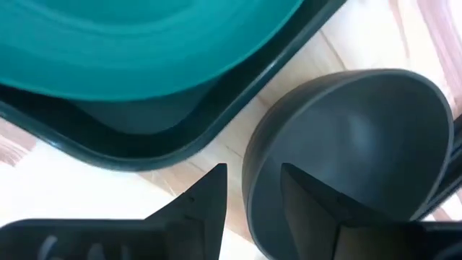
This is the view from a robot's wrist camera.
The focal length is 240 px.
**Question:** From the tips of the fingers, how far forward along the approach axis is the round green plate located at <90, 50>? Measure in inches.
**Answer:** ~2.1 in

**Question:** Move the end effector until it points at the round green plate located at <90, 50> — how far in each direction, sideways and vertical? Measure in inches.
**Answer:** Left: 3.8 in, then up: 2.1 in

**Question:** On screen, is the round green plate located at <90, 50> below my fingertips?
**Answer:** No

